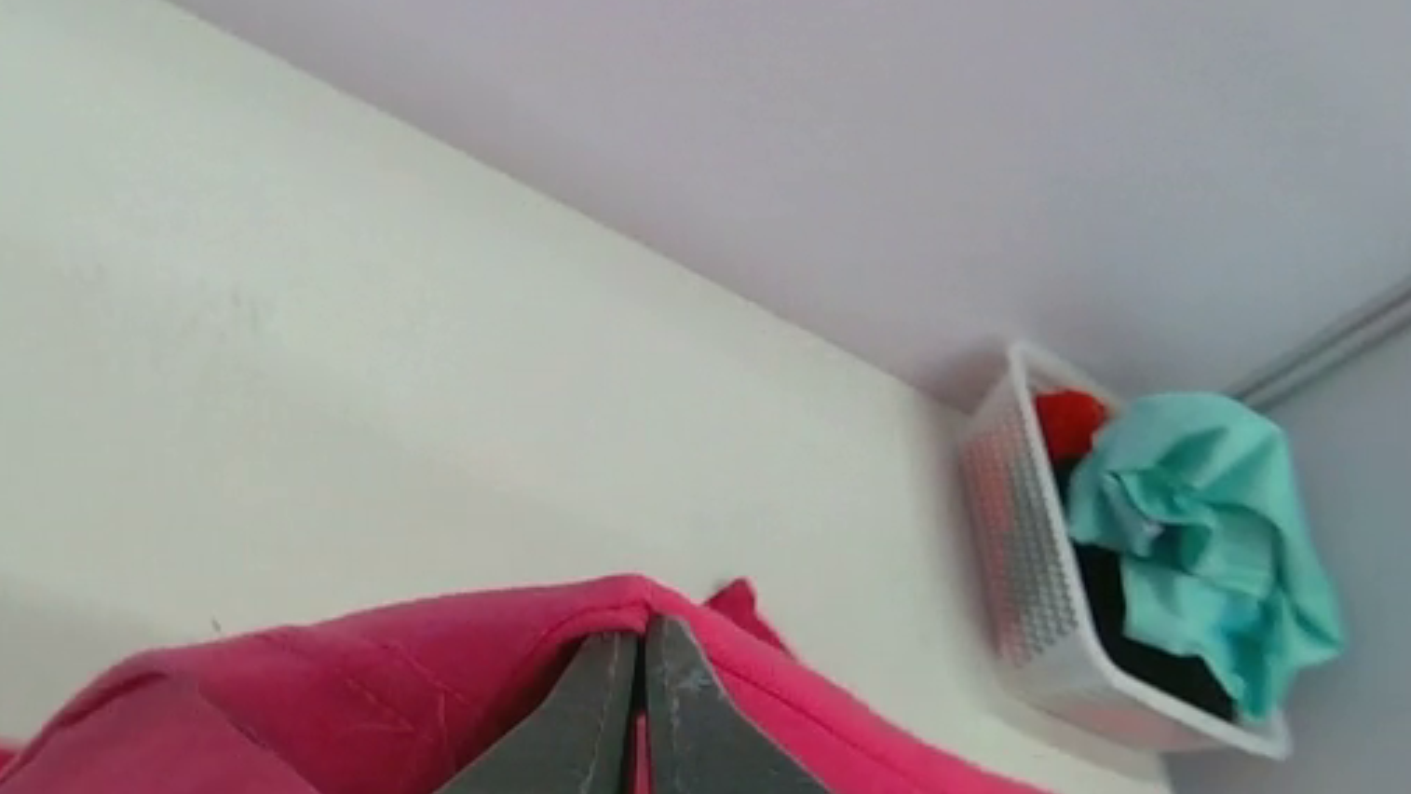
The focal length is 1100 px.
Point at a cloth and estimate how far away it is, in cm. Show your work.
Location: (1183, 487)
Endpoints: (1132, 406), (1289, 680)
Size in the image = sqrt((1289 - 1132)**2 + (680 - 406)**2) = 316 px
True size ~ 25.5 cm
Depth = focal length * true size / size in the image = 1100 * 25.5 / 316 = 88.8 cm
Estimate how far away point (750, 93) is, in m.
0.79
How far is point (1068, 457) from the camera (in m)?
0.92
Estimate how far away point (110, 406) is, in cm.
53.1
